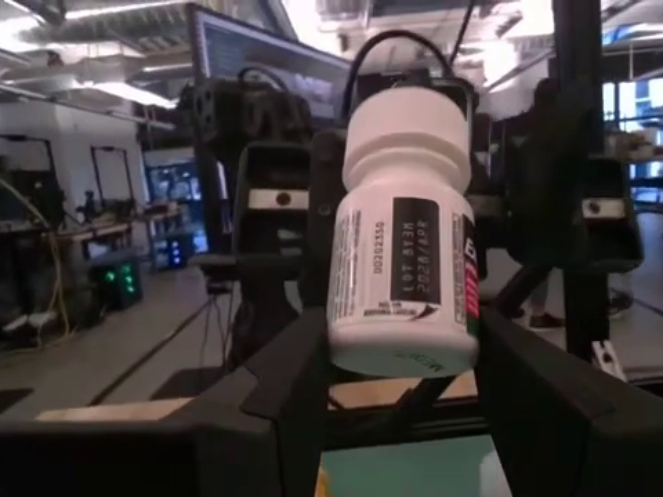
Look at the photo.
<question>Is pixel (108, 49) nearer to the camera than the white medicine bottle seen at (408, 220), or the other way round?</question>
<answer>The white medicine bottle seen at (408, 220).</answer>
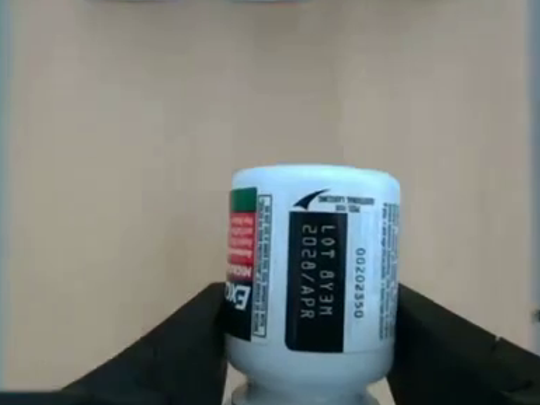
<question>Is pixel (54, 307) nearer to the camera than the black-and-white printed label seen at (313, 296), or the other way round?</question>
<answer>The black-and-white printed label seen at (313, 296).</answer>
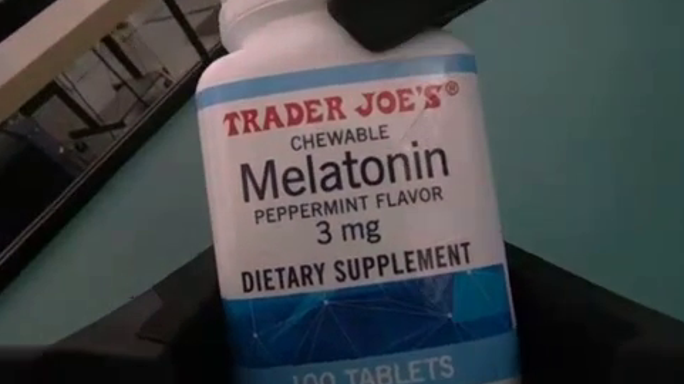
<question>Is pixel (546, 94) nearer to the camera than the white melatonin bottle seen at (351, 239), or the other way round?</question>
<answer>The white melatonin bottle seen at (351, 239).</answer>
